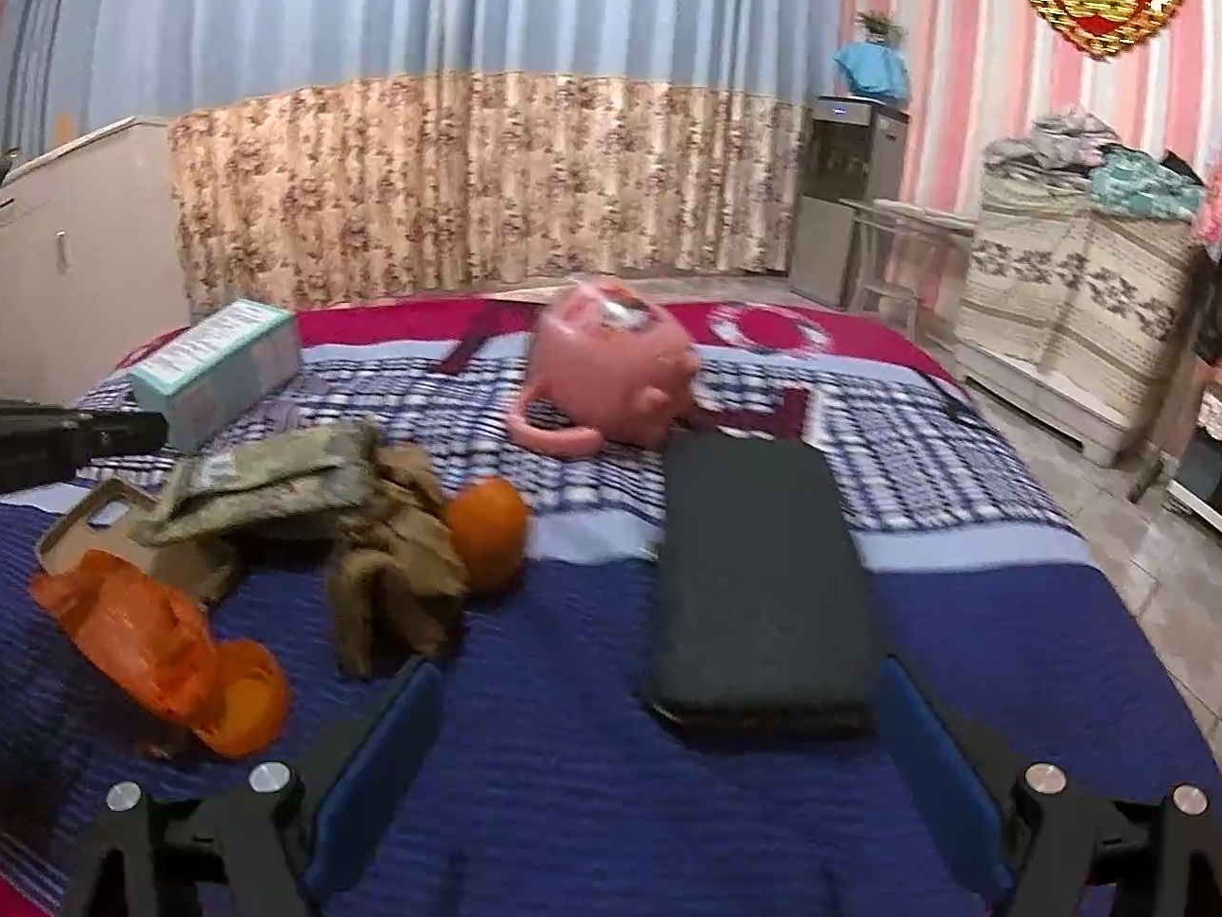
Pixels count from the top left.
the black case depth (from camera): 0.181 m
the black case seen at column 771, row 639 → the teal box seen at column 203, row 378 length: 0.331 m
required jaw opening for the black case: 0.077 m
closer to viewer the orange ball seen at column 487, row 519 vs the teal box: the orange ball
